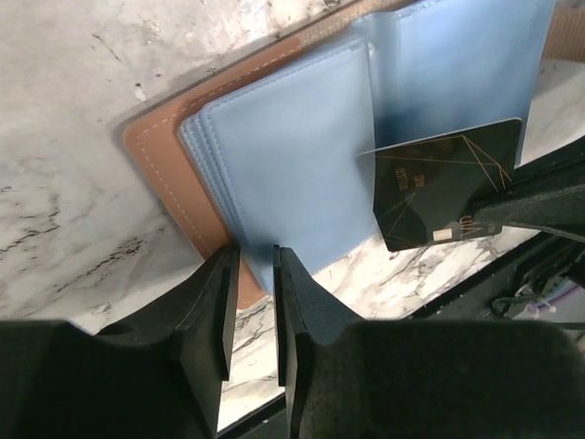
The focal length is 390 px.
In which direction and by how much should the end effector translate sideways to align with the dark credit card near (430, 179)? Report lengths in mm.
right: 70 millimeters
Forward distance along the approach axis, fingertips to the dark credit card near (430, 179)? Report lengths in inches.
approx. 1.0 inches
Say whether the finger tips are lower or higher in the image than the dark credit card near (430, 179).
lower
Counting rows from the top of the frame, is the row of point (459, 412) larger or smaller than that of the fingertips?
larger
